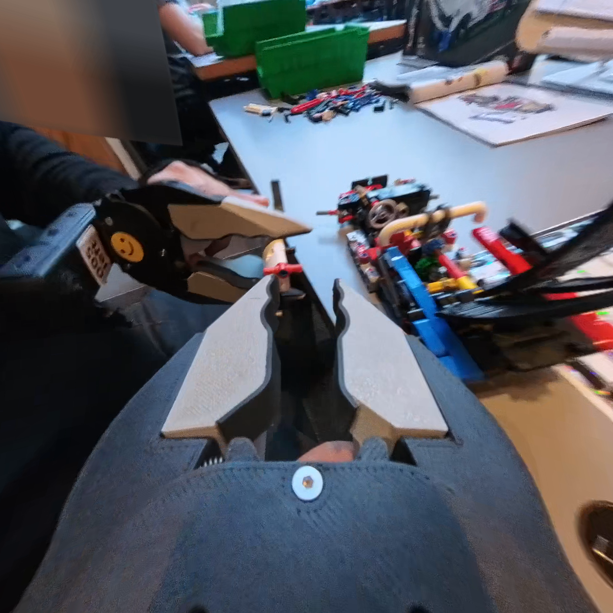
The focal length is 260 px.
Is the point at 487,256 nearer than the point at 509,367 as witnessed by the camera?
No

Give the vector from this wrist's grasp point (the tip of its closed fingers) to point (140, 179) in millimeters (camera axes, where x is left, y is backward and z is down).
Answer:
(132, -52, -87)

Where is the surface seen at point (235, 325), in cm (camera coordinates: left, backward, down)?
(2.7, -9.8, 0.7)

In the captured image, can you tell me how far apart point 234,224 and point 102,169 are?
10.43 inches

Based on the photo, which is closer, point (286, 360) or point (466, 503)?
point (466, 503)

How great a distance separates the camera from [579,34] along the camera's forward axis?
40.1 centimetres

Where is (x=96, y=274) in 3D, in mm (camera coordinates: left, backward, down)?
(155, -190, -24)

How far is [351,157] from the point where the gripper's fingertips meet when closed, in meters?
0.344

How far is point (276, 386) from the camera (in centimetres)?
8.2

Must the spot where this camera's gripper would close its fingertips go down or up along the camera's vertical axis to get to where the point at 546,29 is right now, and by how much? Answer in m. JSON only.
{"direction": "up", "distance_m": 0.465}

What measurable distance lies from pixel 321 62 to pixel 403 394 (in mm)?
898

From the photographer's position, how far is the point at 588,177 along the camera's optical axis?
0.947ft

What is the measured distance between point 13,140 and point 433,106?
2.111ft

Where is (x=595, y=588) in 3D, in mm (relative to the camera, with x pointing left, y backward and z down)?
(-119, -106, 116)

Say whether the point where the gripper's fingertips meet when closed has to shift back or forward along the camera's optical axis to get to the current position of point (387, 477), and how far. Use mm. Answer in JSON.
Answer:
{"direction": "back", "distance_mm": 102}

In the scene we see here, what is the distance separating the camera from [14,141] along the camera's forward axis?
29.2cm

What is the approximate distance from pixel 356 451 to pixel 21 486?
8.32 inches

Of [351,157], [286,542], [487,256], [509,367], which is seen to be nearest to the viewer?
[286,542]

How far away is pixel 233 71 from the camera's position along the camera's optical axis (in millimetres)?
803

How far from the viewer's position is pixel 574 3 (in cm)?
41.5

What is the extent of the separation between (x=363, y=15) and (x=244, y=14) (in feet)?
10.296

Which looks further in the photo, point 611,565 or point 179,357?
point 611,565

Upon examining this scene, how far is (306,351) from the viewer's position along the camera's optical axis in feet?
1.637

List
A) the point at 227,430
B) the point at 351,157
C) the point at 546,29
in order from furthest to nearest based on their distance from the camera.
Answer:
the point at 546,29
the point at 351,157
the point at 227,430

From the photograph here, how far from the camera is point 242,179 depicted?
5.201ft

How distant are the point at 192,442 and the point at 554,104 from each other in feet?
2.194

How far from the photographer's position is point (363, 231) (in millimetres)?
263
